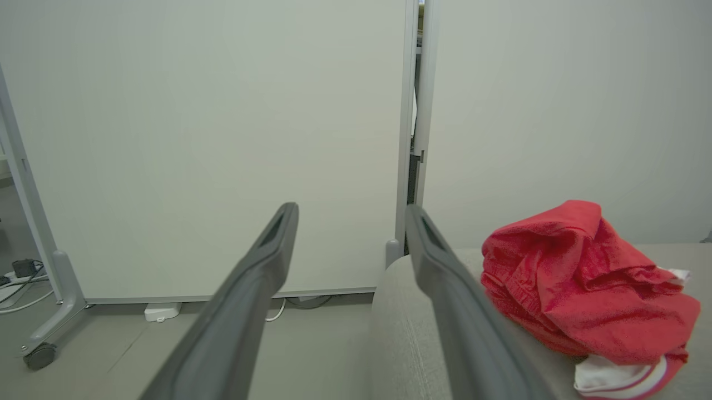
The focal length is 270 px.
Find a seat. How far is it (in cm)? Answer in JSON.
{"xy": [400, 333], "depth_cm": 36.3}
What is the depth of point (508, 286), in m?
0.292
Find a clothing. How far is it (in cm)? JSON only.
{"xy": [578, 283], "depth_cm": 23.8}
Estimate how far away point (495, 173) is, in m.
0.743
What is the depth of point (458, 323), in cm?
6.4
